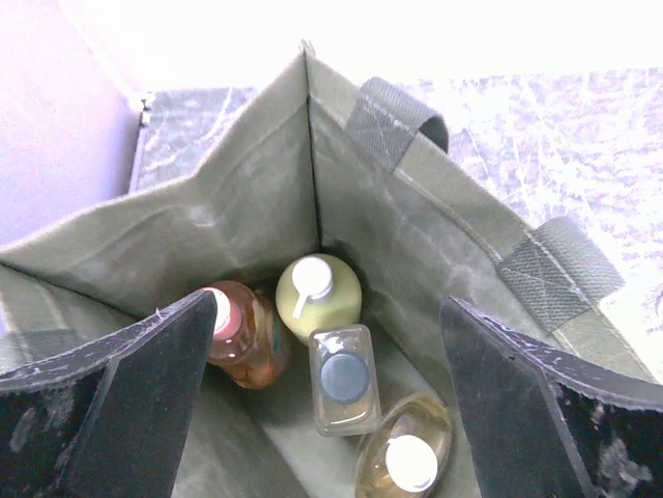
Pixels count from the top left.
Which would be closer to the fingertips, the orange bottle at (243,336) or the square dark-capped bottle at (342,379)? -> the square dark-capped bottle
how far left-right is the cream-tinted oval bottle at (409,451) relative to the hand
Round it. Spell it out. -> five centimetres right
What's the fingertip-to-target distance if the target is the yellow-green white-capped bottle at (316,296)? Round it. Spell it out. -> sixteen centimetres
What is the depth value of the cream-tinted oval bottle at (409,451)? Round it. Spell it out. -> twenty-five centimetres
